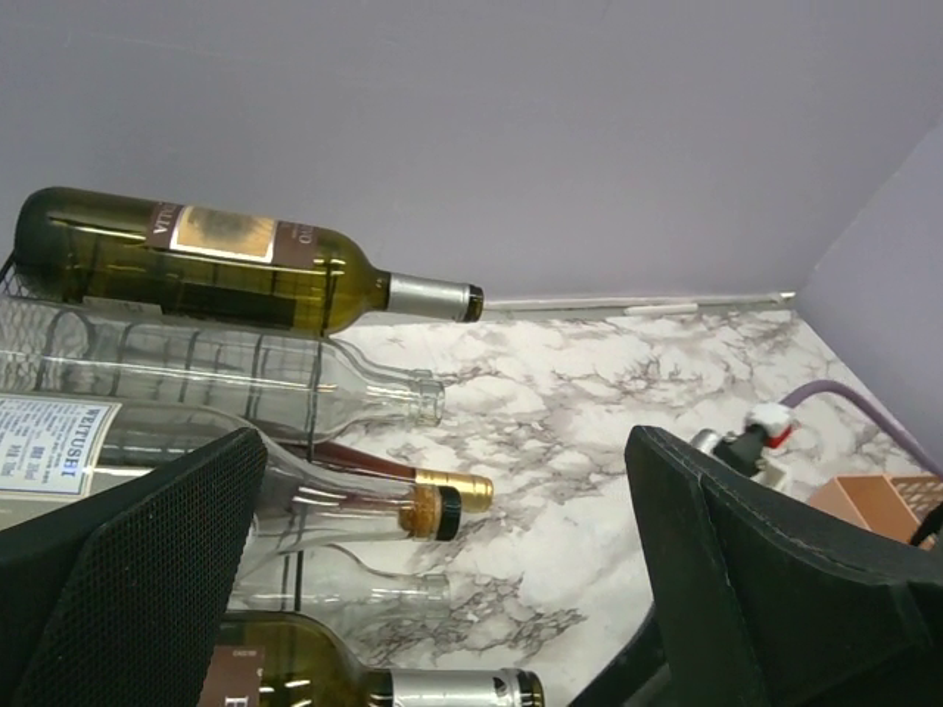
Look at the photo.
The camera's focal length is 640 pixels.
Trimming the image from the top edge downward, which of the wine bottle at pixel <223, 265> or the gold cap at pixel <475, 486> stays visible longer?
the gold cap
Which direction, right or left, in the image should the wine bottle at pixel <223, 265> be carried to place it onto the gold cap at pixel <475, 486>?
right
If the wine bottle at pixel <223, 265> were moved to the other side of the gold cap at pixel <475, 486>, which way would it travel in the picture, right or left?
right
